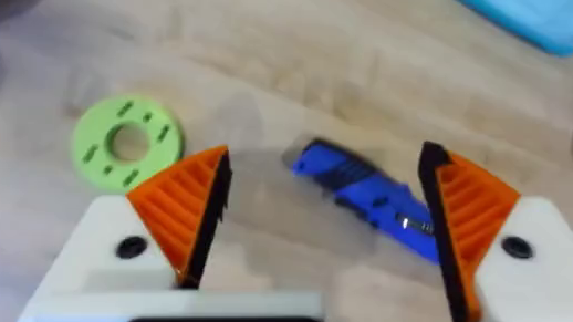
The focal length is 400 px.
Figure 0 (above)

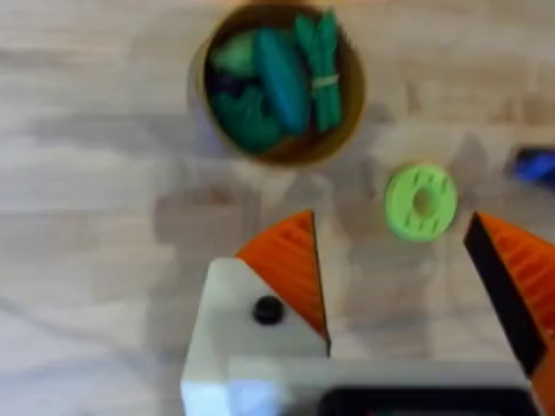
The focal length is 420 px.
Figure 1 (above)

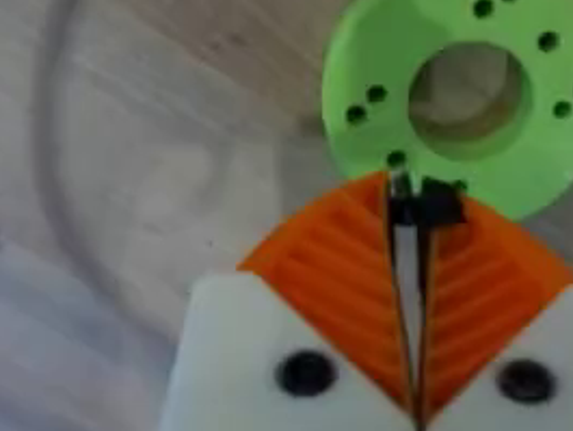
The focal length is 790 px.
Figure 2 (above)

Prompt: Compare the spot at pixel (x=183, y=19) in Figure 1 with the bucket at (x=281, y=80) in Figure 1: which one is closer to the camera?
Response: I'd say the bucket at (x=281, y=80) in Figure 1.

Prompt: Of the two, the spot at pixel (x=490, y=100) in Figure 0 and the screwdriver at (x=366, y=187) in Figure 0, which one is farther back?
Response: That's the spot at pixel (x=490, y=100) in Figure 0.

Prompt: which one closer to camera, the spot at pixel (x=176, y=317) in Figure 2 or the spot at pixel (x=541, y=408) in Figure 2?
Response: The spot at pixel (x=541, y=408) in Figure 2 is closest.

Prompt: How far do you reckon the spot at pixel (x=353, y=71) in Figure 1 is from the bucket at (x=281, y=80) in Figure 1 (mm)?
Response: It comes to 65 mm.

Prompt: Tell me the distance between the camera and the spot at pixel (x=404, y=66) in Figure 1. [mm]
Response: The camera is 476 mm from the spot at pixel (x=404, y=66) in Figure 1.

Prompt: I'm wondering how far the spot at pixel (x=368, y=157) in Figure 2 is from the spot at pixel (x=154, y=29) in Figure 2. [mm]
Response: About 75 mm.

